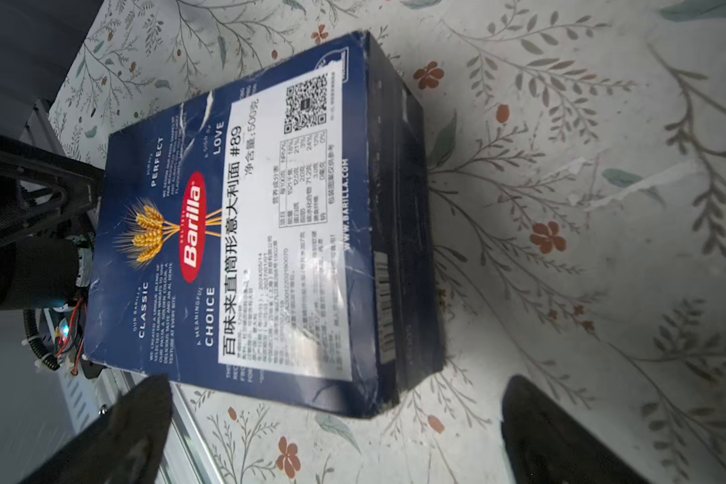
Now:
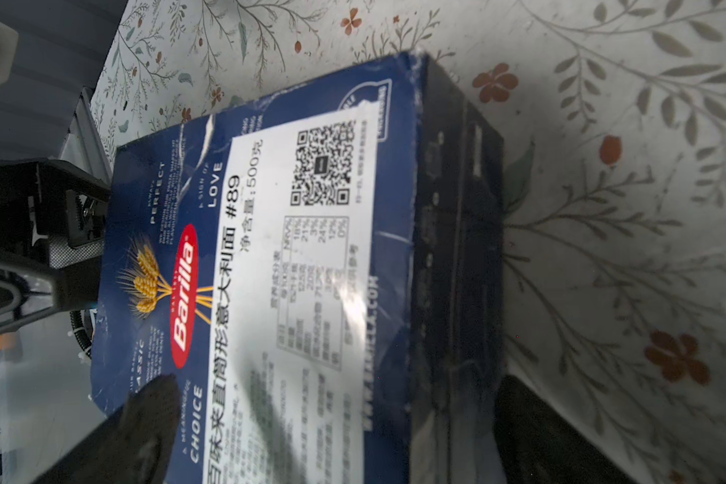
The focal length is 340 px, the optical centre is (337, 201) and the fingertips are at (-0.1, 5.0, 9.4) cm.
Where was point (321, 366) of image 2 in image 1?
[313, 226]
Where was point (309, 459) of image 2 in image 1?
[308, 290]
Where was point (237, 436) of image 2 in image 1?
[249, 306]
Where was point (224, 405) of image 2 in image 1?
[236, 289]
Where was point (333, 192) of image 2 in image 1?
[315, 118]
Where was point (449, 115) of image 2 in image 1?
[384, 73]
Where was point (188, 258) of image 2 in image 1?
[196, 197]
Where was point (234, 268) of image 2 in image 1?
[240, 189]
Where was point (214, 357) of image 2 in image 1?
[225, 258]
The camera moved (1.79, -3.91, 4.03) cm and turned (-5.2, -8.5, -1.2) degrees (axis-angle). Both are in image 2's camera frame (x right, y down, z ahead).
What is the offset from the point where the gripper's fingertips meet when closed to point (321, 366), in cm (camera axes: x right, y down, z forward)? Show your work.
In image 1: (313, 226)
Lens distortion: small
With the camera's turn undone = (313, 226) rotated by (5.2, 8.5, 1.2) degrees = (363, 195)
Parallax in y = 195 - 366 = -171 px
Pixels from centre = 195 - 201 = -6 px
Depth = (focal length · move down - pixels from centre · move ahead) / parallax = (340 · (-3.91) - (-6) · 4.03) / (-171) = (-1329.4 - (-24.18)) / (-171) = -1305.22 / (-171) = 7.6 cm
Right of the camera ≈ -0.3 cm
Down from the camera ≈ 3.5 cm
Offset = (right, down, depth) - fingertips = (-0.3, 3.5, 7.6) - (-0.1, 5.0, 9.4) = (-0.2, -1.5, -1.8) cm
Would closing now pinch that exact spot? no
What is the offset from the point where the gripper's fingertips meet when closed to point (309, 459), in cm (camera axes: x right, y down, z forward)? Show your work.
In image 1: (308, 290)
Lens distortion: small
With the camera's turn undone = (308, 290) rotated by (5.2, 8.5, 1.2) degrees = (357, 257)
Parallax in y = 257 - 459 = -202 px
Pixels from centre = 257 - 201 = 56 px
Depth = (focal length · move down - pixels from centre · move ahead) / parallax = (340 · (-3.91) - 56 · 4.03) / (-202) = (-1329.4 - 225.68) / (-202) = -1555.08 / (-202) = 7.7 cm
Right of the camera ≈ -0.6 cm
Down from the camera ≈ 5.5 cm
Offset = (right, down, depth) - fingertips = (-0.6, 5.5, 7.7) - (-0.1, 5.0, 9.4) = (-0.5, 0.5, -1.7) cm
Would closing now pinch that exact spot? yes
